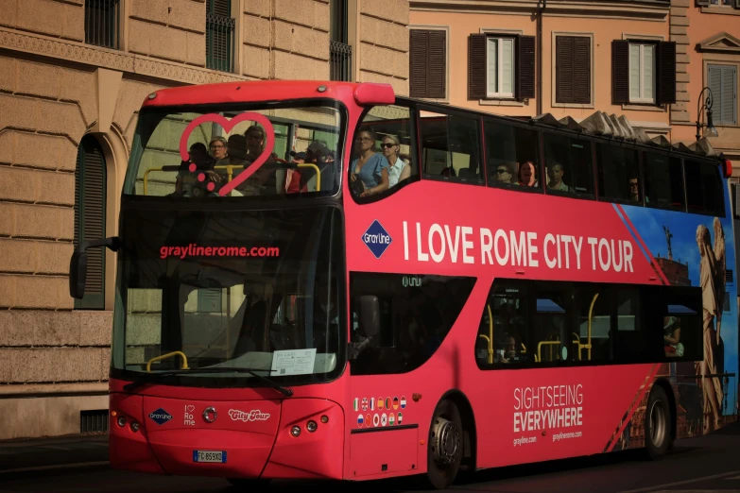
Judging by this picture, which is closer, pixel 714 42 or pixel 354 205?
pixel 354 205

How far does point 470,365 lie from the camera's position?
15266 millimetres

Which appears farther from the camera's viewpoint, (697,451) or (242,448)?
(697,451)

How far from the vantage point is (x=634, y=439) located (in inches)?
741

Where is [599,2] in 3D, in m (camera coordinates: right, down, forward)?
(6.83, -7.26, 43.19)

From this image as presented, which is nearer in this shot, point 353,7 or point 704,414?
point 704,414

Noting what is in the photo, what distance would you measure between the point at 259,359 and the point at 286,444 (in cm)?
79

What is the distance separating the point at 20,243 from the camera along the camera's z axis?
2070 cm

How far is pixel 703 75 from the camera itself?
45.2 metres

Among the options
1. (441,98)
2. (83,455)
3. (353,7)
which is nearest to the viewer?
(83,455)

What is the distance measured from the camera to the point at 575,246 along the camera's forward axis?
17.5 m

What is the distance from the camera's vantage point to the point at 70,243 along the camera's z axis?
21.5 meters

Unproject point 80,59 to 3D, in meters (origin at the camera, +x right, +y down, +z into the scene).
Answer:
(-4.30, -2.77, 21.59)

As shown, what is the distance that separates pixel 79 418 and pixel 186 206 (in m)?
9.04

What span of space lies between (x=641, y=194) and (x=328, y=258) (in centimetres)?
747

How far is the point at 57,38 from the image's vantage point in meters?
21.3

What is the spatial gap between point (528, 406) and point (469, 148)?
304 cm

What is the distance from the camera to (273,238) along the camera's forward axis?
13.0 meters

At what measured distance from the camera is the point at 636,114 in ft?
143

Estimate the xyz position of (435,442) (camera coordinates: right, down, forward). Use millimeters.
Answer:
(656, 1974, 14625)

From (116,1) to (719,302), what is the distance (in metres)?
10.3

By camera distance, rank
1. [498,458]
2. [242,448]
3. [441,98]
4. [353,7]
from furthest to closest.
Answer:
[441,98], [353,7], [498,458], [242,448]

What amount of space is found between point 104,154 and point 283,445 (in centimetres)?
1091
